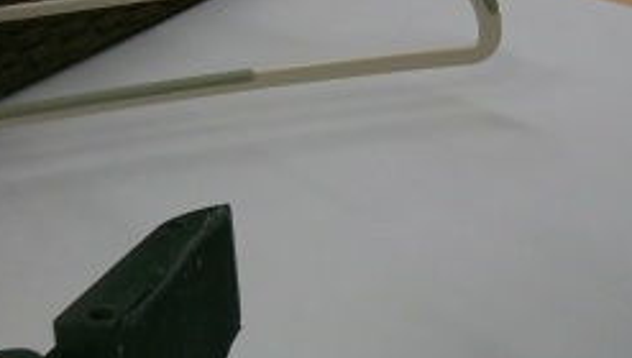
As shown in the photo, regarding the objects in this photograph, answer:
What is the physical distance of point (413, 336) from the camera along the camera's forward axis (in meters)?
0.221

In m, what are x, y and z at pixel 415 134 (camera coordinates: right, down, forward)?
(0.057, -0.025, 0.313)

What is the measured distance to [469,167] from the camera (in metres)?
0.285

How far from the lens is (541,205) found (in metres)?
0.257

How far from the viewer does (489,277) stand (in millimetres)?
233

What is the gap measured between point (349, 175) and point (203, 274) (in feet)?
0.700

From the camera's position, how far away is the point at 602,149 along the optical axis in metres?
0.276

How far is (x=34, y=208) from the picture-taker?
326 millimetres

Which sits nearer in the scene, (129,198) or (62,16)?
(129,198)

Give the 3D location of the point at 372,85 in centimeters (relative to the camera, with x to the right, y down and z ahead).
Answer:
(3.7, -5.9, 35.5)

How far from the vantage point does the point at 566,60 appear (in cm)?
34.0

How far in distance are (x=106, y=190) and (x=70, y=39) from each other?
157 millimetres

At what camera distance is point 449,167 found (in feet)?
0.945

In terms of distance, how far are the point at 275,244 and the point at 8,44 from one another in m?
0.254

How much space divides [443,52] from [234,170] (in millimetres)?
139

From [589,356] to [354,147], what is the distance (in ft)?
0.548

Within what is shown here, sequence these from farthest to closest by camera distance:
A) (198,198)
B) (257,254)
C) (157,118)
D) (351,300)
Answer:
(157,118) → (198,198) → (257,254) → (351,300)

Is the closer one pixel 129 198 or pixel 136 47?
pixel 129 198

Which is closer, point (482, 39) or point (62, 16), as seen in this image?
point (482, 39)

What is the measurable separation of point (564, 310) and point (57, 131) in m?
0.320

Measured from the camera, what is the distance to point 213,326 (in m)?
0.092

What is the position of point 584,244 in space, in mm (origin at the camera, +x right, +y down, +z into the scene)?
(121, 29, 235)

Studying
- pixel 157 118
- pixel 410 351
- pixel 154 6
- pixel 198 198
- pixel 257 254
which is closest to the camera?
pixel 410 351
